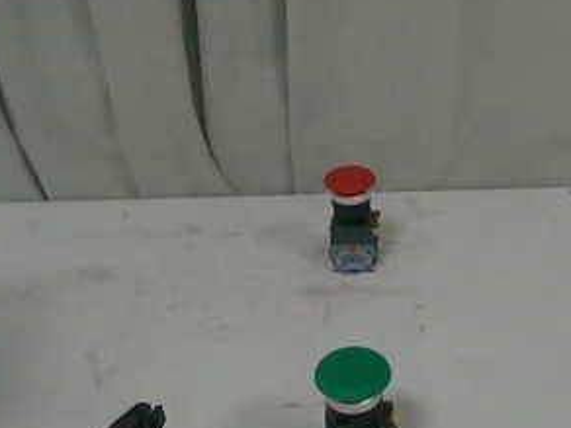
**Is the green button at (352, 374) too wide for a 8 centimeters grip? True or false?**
false

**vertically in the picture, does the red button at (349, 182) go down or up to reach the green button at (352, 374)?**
down

